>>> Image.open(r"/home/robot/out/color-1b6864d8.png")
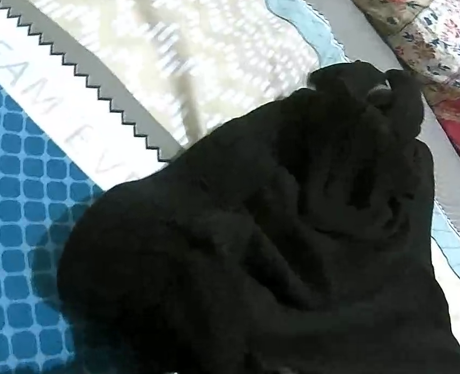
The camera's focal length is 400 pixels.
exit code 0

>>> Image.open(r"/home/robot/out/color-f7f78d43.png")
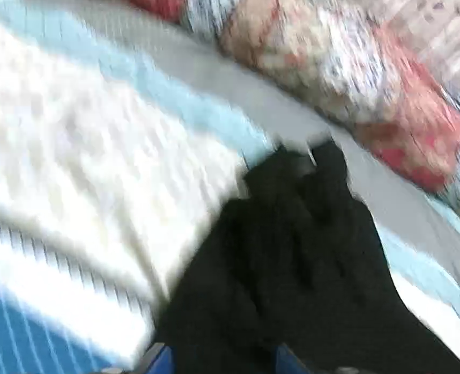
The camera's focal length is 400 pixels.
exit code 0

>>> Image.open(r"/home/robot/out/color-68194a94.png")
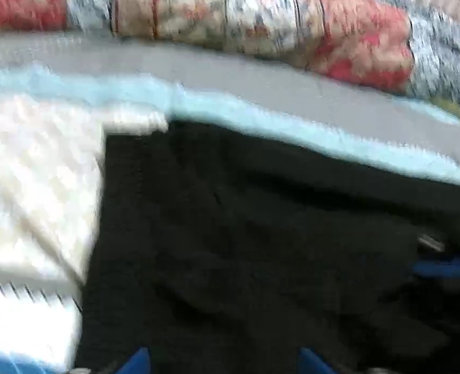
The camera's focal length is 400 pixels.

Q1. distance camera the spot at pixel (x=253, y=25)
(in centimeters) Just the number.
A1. 64.8

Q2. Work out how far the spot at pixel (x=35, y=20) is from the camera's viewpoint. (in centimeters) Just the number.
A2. 56.4

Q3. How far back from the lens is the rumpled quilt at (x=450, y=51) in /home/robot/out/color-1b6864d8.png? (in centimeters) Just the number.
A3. 59.6

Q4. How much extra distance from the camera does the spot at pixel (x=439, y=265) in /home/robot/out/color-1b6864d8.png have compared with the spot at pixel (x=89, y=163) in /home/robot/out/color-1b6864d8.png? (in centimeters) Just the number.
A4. 27.9

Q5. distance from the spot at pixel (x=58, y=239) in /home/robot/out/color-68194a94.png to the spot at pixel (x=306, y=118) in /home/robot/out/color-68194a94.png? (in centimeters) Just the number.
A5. 39.4

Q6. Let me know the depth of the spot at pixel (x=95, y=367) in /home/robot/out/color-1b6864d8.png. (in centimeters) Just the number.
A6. 14.5

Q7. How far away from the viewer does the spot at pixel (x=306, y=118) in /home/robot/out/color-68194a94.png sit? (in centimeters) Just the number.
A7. 54.6

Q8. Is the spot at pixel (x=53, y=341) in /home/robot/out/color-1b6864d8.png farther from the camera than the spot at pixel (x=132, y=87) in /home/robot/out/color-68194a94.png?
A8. no

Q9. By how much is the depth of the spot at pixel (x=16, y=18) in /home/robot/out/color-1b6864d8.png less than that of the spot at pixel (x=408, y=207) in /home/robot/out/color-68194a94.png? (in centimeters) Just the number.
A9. 16.0

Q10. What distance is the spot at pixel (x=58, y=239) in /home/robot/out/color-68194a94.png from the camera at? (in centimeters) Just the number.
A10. 24.2

